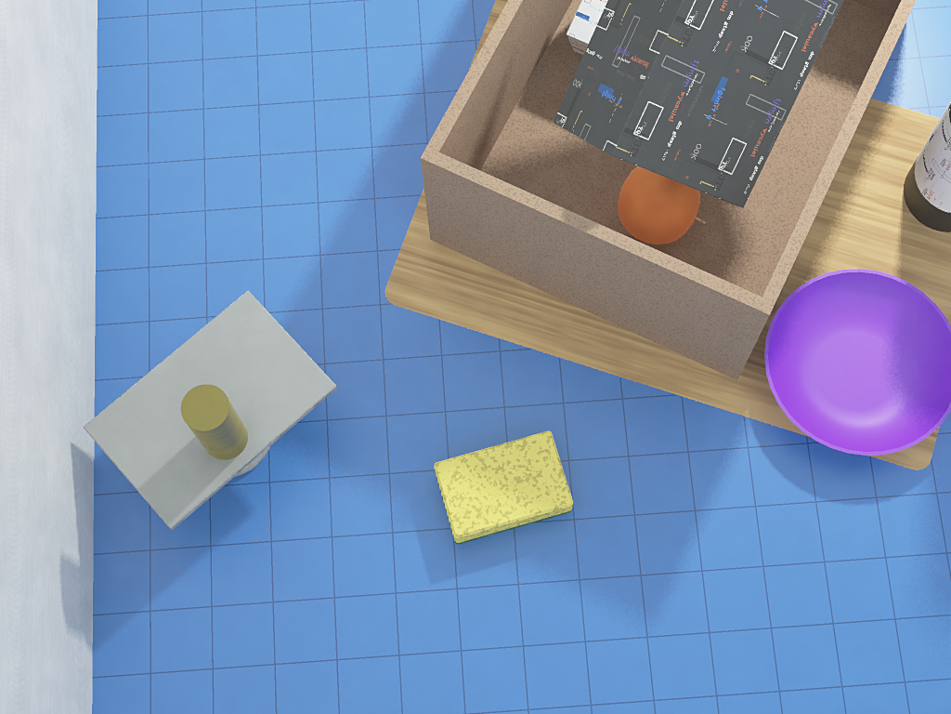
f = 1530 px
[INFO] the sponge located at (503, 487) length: 0.10 meters.
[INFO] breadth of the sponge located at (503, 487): 0.07 meters.
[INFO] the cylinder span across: 0.04 meters.
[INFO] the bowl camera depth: 1.33 meters.
